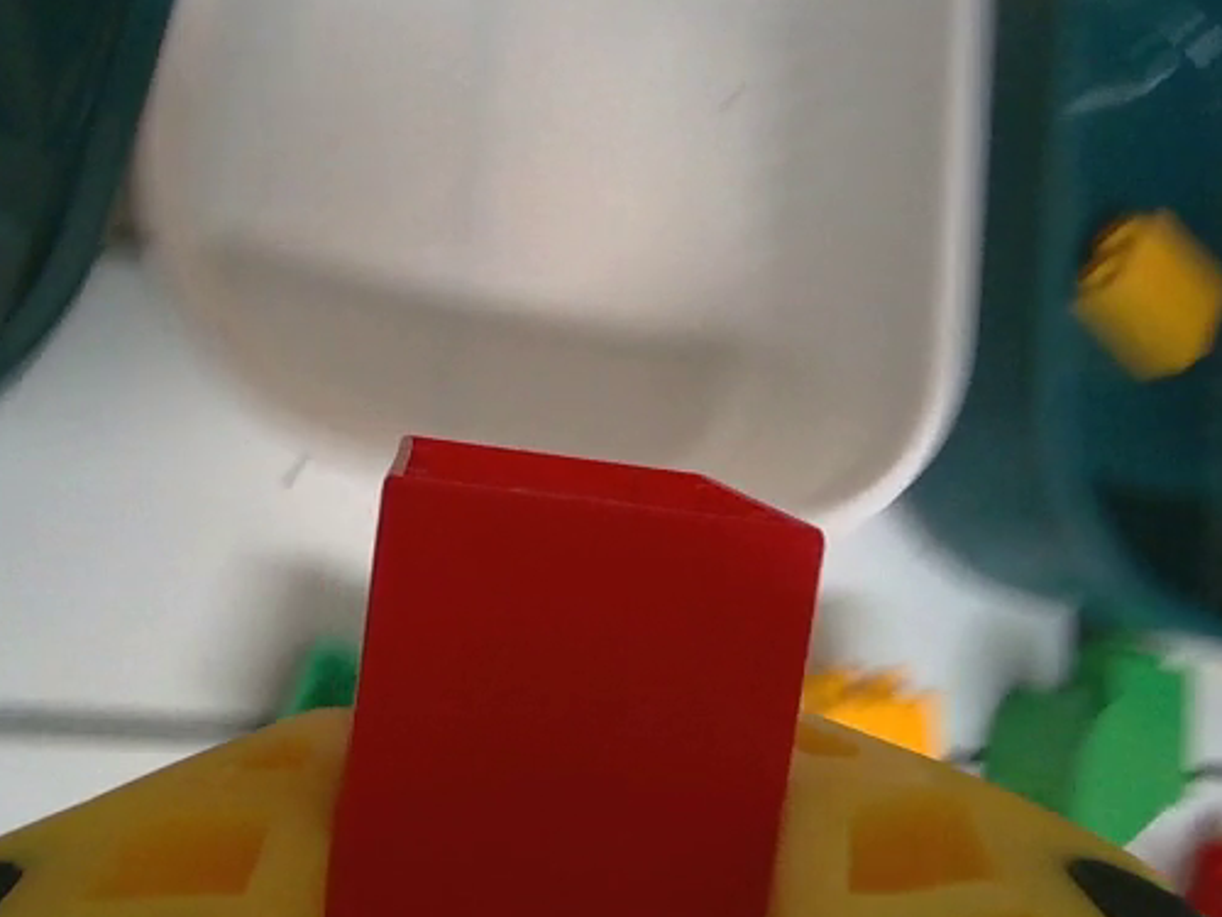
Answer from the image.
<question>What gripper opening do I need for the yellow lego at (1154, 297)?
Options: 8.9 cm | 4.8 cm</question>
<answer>4.8 cm</answer>
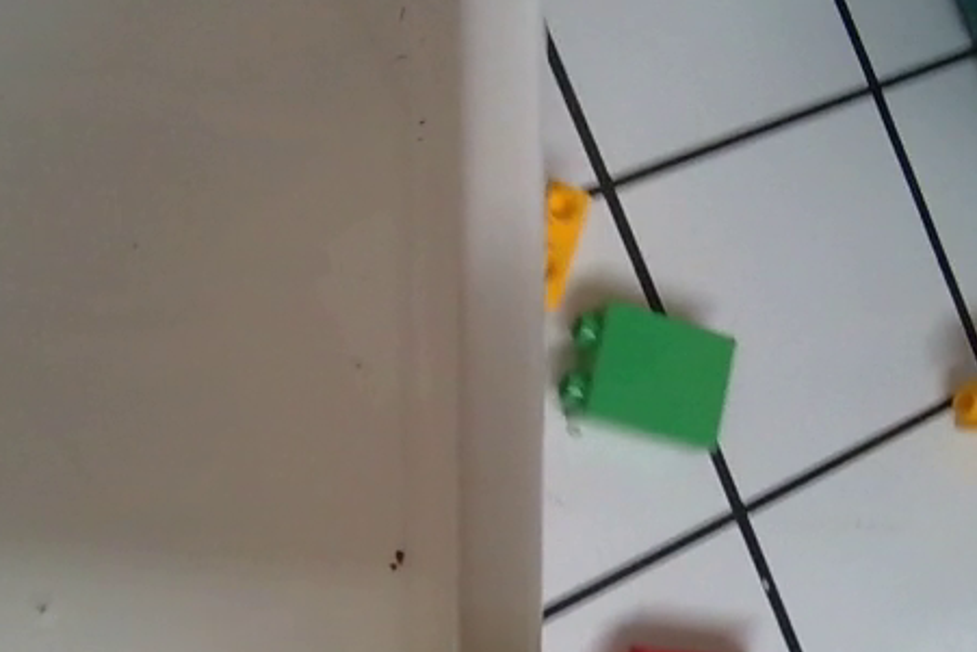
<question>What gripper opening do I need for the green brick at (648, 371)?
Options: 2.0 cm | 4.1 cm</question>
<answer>4.1 cm</answer>
